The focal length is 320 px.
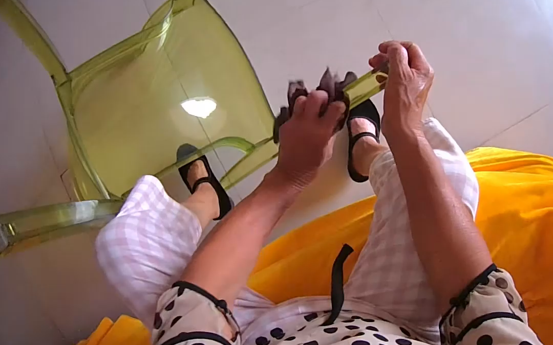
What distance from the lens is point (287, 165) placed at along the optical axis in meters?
0.441

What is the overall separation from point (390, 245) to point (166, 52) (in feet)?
2.704

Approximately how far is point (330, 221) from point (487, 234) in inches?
14.60

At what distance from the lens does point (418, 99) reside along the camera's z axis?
0.321 m

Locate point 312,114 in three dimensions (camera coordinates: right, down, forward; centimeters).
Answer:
(4.8, -7.9, 42.2)

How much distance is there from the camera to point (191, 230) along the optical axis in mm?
556

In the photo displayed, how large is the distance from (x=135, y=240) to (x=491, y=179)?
0.550 meters

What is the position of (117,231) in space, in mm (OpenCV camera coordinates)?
(-231, 81, 406)

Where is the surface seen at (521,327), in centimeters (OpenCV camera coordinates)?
(22.3, 14.7, 19.9)

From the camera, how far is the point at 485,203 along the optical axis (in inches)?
15.44

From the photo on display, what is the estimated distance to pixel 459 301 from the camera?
0.913 feet

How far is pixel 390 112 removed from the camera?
328 mm

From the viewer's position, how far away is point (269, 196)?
421 millimetres

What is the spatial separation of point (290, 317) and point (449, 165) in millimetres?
285

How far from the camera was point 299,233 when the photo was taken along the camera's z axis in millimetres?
705

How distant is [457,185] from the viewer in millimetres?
334
